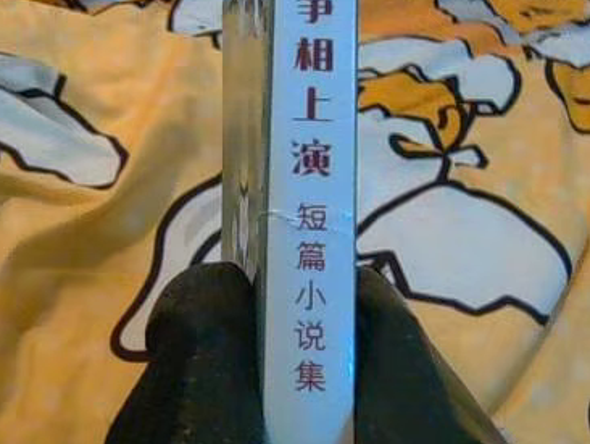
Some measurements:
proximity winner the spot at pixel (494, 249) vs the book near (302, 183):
book near (302, 183)
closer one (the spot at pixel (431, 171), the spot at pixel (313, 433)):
spot at pixel (313, 433)
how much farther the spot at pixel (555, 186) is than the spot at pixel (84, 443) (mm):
139
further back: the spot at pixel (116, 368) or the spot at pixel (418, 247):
spot at pixel (418, 247)
